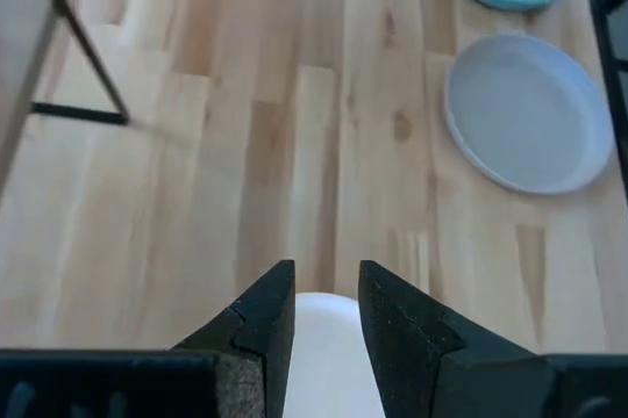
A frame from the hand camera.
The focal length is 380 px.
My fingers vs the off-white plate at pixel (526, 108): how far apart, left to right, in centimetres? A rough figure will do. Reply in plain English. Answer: The sideways correction needed to align the end effector with the off-white plate at pixel (526, 108) is 24 centimetres right.
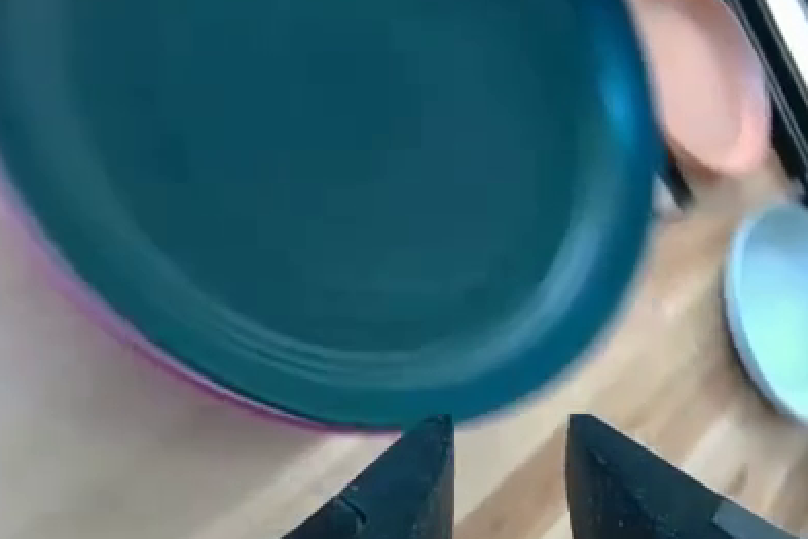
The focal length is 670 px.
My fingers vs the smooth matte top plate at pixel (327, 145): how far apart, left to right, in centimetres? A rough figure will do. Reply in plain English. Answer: The sideways correction needed to align the end effector with the smooth matte top plate at pixel (327, 145) is 5 centimetres left.
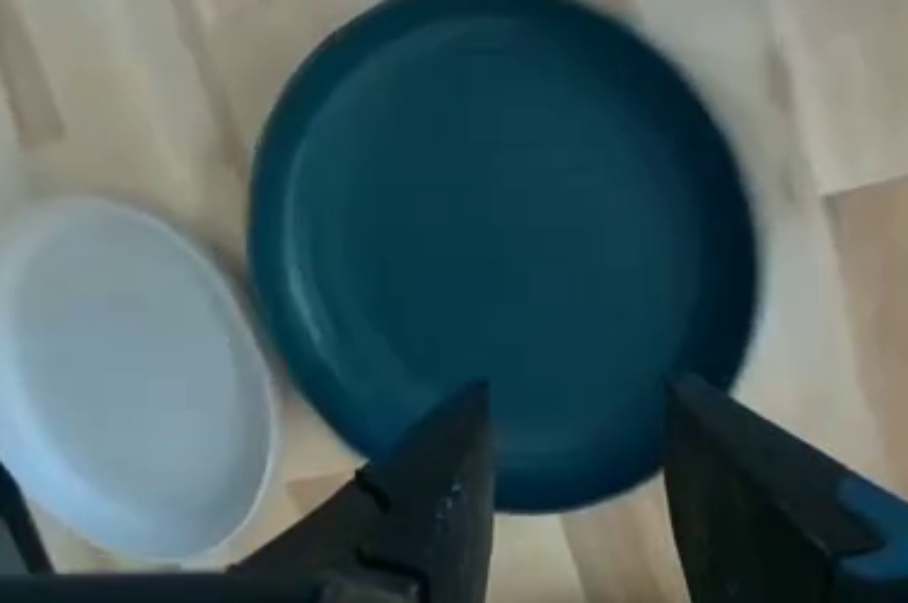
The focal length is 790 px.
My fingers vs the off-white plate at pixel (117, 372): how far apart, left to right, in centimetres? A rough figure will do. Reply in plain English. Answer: The sideways correction needed to align the end effector with the off-white plate at pixel (117, 372) is 21 centimetres left.
